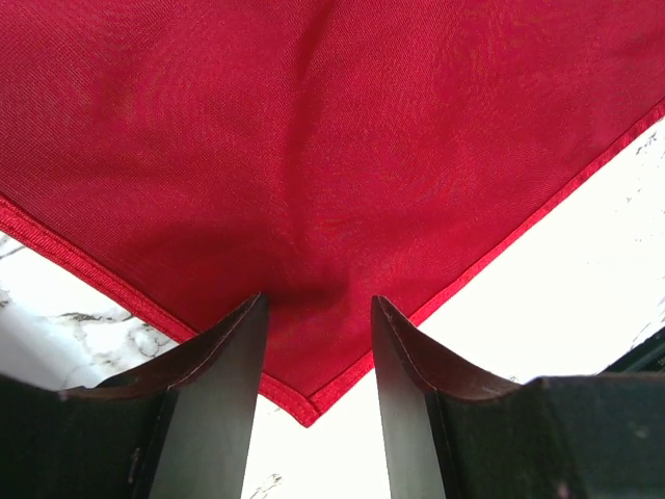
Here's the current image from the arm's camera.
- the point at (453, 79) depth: 0.144 m
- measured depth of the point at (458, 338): 0.212 m
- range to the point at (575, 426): 0.031 m
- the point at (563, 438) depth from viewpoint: 0.031 m
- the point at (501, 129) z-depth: 0.162 m
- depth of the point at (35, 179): 0.106 m
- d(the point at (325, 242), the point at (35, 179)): 0.089 m
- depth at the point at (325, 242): 0.151 m
